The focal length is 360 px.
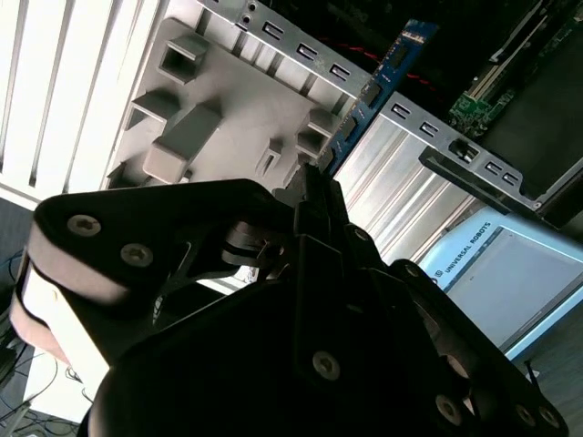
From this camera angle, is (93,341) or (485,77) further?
(485,77)

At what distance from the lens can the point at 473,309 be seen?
0.49m

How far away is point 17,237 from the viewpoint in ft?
4.81

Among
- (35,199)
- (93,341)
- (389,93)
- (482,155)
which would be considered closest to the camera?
(93,341)

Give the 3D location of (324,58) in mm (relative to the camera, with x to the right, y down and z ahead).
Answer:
(20, -89, 205)

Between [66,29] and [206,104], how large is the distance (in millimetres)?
151

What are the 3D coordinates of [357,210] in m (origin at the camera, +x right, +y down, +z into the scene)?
(0.083, -0.006, 0.449)

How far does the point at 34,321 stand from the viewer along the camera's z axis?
86 mm

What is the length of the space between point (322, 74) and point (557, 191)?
0.597 feet

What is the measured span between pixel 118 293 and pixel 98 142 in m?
0.41

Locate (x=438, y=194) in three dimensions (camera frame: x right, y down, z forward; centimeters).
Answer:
(17.8, -2.6, 43.3)

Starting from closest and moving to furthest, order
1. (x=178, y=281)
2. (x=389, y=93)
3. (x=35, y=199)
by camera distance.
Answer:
1. (x=178, y=281)
2. (x=389, y=93)
3. (x=35, y=199)

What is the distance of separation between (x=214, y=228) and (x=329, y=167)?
0.08m

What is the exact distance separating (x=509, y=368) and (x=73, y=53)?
1.451 ft

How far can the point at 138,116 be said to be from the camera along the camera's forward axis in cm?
37.4

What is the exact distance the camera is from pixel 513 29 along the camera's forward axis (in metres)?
0.27

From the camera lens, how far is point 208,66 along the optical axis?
1.195ft

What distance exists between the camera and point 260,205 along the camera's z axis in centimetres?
11.4

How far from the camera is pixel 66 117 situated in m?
0.40

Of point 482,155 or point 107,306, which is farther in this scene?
point 482,155

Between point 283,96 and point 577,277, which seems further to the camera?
point 577,277

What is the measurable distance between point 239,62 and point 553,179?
291 mm

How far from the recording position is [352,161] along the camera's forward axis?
0.42 m
